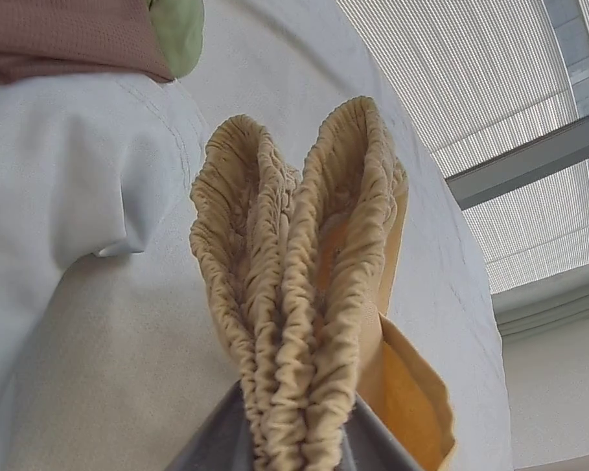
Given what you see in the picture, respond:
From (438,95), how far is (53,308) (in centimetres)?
133.0

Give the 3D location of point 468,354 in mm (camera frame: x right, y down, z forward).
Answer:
(363, 253, 646)

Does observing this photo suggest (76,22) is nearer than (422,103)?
Yes

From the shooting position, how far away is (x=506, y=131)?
1199 mm

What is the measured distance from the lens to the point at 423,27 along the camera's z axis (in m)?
0.974

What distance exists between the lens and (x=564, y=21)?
33.08 inches

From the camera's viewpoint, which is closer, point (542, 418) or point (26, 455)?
point (26, 455)

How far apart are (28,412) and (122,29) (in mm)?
175

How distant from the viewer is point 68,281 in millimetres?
126

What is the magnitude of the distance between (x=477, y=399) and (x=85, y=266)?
0.730 metres

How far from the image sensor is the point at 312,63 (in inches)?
17.01

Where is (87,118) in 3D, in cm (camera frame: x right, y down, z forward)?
(-7.5, -4.1, 10.4)

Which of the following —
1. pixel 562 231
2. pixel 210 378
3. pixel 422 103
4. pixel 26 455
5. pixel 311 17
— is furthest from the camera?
pixel 562 231

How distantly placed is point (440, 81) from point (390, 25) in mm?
282

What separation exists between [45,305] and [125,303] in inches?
1.87

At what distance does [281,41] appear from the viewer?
0.375 meters

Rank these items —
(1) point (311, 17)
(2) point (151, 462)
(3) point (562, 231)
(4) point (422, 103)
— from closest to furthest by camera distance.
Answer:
(2) point (151, 462) < (1) point (311, 17) < (4) point (422, 103) < (3) point (562, 231)

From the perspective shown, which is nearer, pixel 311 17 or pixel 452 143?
pixel 311 17

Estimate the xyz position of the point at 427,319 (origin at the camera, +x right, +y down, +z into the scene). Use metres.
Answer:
(0.197, 0.126, 0.477)

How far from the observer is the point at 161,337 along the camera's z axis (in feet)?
0.511

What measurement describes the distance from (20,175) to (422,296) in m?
0.510

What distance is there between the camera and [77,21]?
11.1 centimetres

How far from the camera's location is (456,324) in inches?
24.71
